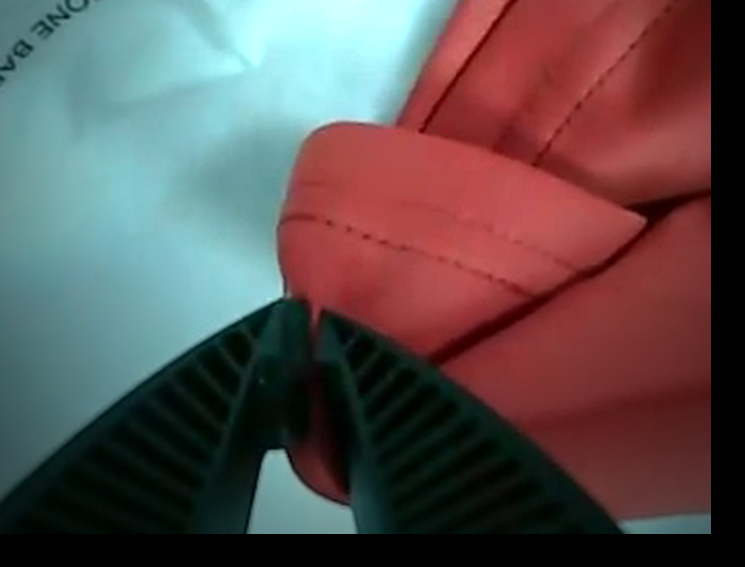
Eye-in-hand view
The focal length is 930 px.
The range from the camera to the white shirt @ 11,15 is 5.3 in.
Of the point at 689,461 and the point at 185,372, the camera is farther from the point at 689,461.
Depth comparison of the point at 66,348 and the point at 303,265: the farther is the point at 66,348.
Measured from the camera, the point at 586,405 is 6.2 in away.
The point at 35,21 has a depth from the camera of 5.4 in.
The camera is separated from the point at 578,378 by 6.2 in.
